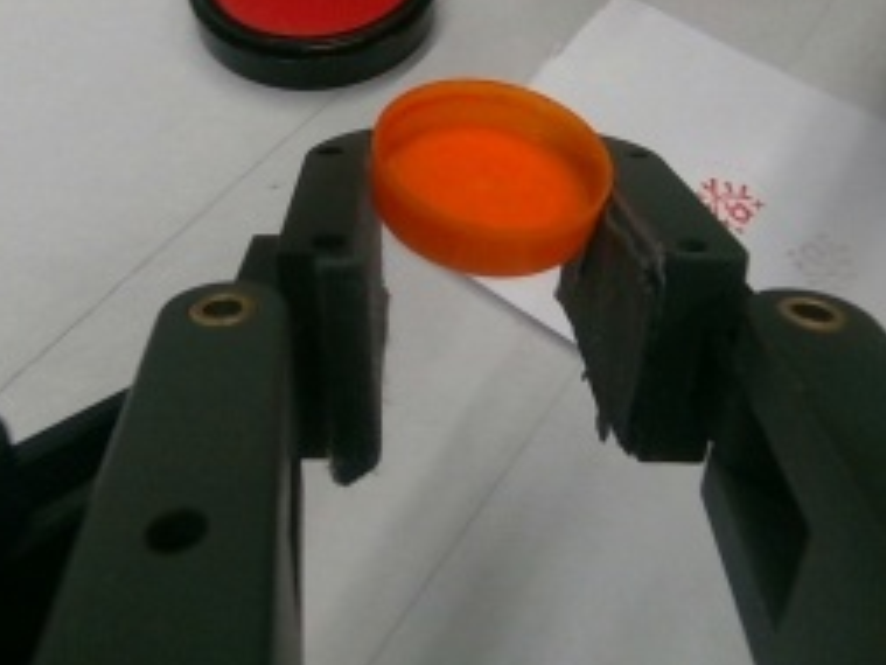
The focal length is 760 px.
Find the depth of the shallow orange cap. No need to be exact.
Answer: 8 cm.
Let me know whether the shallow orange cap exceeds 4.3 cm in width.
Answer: No.
